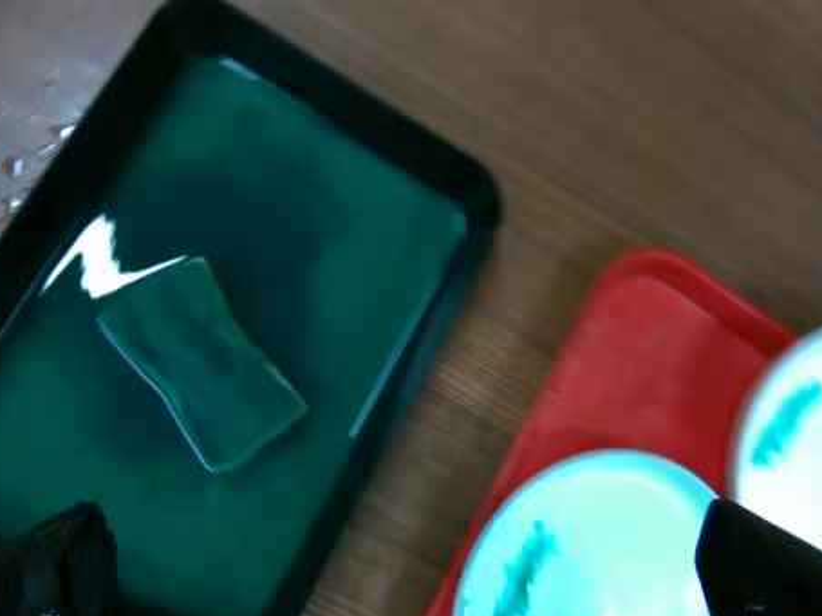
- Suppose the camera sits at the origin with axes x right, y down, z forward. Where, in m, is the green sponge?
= (-0.115, -0.002, 0.282)
